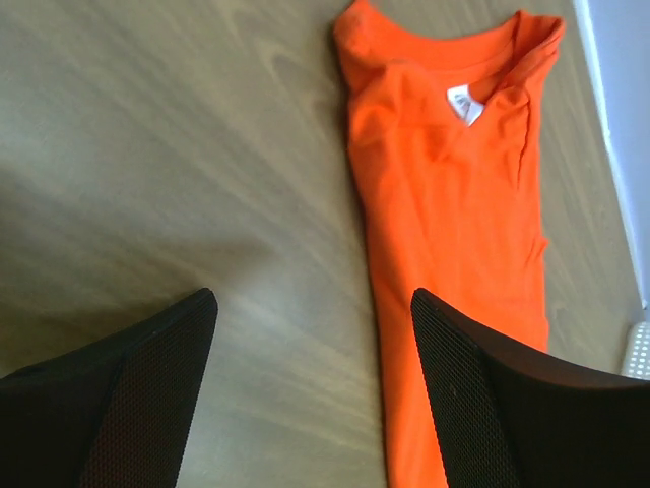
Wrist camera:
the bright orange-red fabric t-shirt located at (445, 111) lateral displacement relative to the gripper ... 6.5 cm right.
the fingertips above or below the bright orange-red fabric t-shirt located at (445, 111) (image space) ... Below.
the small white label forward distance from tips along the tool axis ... 14.5 cm.
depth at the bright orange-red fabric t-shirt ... 19.9 cm.
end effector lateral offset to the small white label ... 9.6 cm right.
